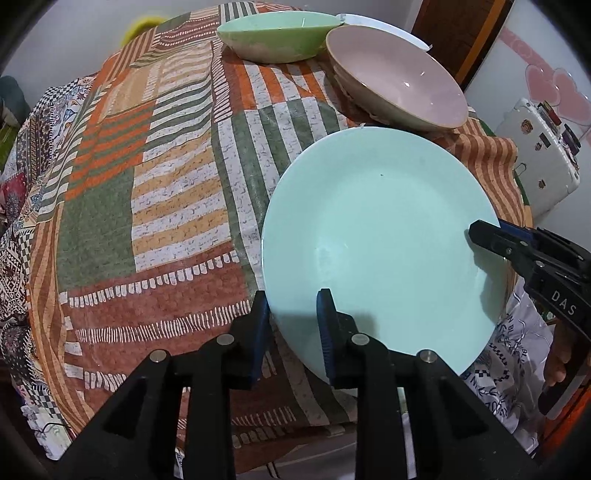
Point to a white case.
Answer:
[535, 147]

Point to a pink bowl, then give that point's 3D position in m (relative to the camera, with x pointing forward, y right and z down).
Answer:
(399, 85), at (0.198, 0.119, -0.177)

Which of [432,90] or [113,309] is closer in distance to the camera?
[113,309]

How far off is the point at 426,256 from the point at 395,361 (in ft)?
0.325

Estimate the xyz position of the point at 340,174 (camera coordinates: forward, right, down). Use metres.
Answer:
(0.145, 0.029, -0.042)

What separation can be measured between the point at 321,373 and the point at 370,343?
0.150 ft

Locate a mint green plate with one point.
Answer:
[376, 229]

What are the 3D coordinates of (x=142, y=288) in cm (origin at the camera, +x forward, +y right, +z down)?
(13.3, -11.1, 3.6)

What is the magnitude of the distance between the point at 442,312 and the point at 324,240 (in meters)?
0.098

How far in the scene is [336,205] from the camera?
0.143 m

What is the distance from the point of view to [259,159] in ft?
0.494

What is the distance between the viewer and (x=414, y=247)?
14.3cm

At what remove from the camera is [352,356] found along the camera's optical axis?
0.070m

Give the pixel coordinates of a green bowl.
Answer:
(277, 33)

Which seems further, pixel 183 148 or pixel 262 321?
pixel 183 148

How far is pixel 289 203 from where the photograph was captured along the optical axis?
13.1 centimetres

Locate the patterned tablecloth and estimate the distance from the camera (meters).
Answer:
(166,203), 0.150 meters

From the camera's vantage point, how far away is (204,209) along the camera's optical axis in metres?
0.148

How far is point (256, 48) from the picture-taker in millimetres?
162

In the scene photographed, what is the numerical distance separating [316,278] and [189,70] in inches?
11.42

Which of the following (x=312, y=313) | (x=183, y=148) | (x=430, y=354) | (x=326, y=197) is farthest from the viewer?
(x=183, y=148)

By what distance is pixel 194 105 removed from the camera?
0.606ft
